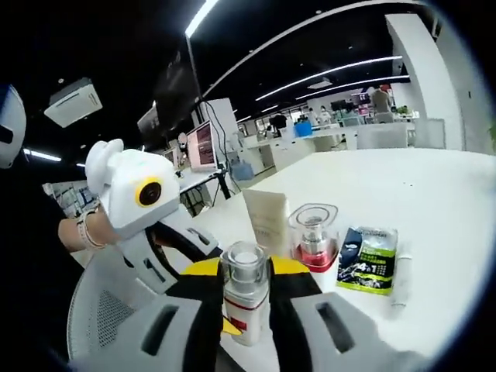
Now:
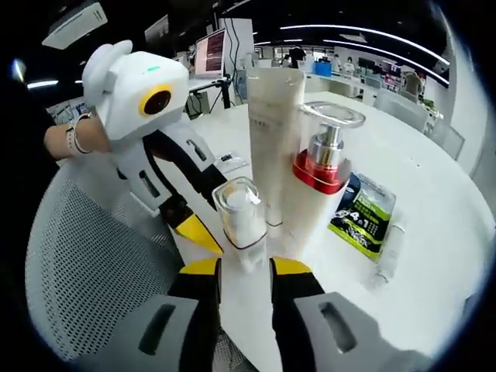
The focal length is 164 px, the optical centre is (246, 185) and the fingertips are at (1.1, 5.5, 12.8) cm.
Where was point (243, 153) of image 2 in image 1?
[247, 237]
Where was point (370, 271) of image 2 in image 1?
[387, 304]
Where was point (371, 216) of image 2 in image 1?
[378, 260]
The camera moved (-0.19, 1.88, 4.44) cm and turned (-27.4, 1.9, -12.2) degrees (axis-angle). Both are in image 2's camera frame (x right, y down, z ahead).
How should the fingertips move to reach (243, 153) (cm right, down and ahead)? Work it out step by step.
Match in image 1: (247, 237)
Lens distortion: small
Without the rotation = (247, 237) rotated by (27.4, -1.9, 12.2) degrees = (239, 156)
Shift in x = 239 − 243 = -4 px, too small to triangulate
Estimated depth ≈ 36.0 cm
Right of the camera ≈ -0.7 cm
Down from the camera ≈ -7.2 cm
From the fingertips = (right, down, depth) − fingertips = (-0.7, -7.2, 36.0) − (1.1, 5.5, 12.8) = (-1.8, -12.7, 23.2) cm
Would closing now pinch that exact spot? no
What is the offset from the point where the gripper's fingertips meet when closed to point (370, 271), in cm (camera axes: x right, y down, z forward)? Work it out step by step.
Match in image 1: (387, 304)
Lens distortion: too large to triangulate
Estimated depth ≈ 14.1 cm
Right of the camera ≈ 15.8 cm
Down from the camera ≈ 11.0 cm
From the fingertips = (right, down, depth) − fingertips = (15.8, 11.0, 14.1) − (1.1, 5.5, 12.8) = (14.7, 5.5, 1.3) cm
Would closing now pinch that exact spot? no
